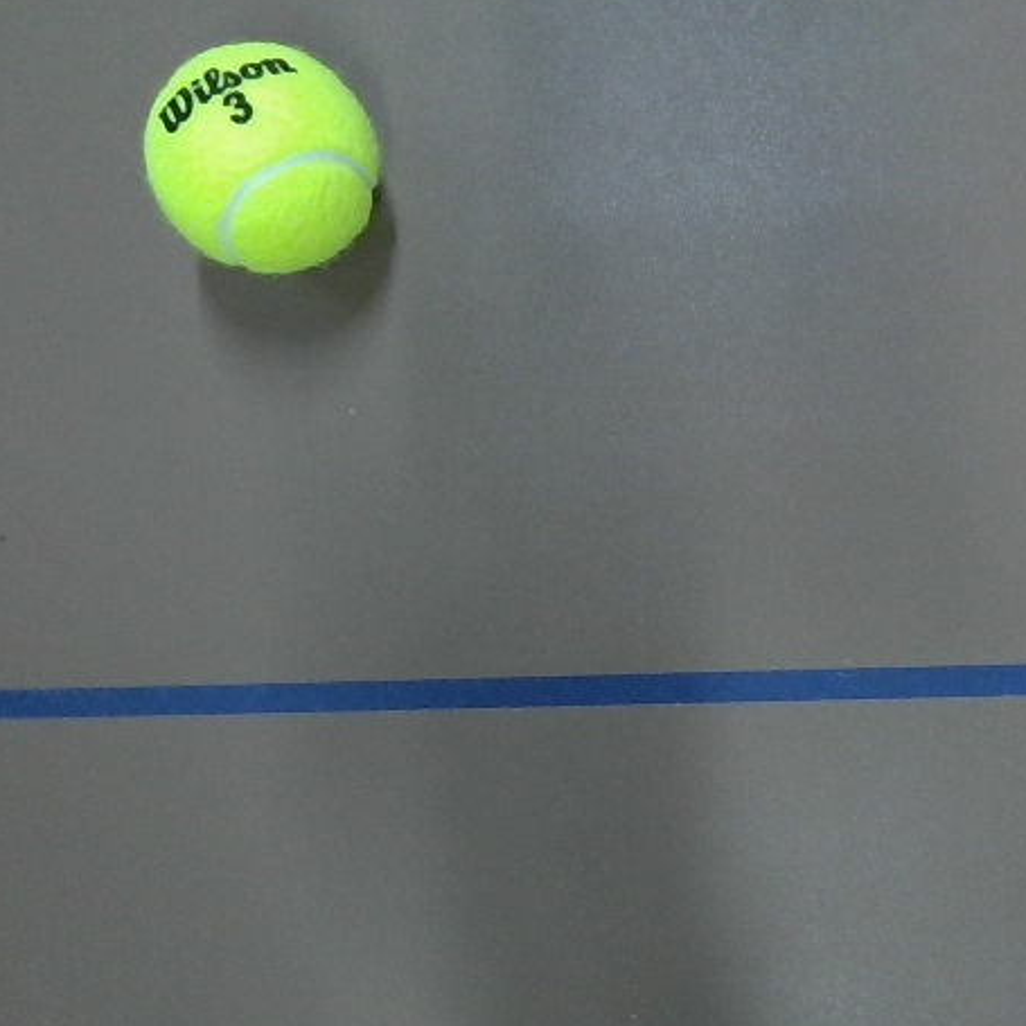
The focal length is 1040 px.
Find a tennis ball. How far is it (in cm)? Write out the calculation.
Pixel: (262, 149)
Edges: (145, 157), (379, 157)
Size in the image = 379 - 145 = 234 px
True size ≈ 6.7 cm
Distance from the camera = focal length * true size / size in the image = 1040 * 6.7 / 234 = 29.8 cm
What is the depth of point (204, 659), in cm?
35.5
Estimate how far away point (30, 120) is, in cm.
36.9
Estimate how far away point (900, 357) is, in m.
0.34
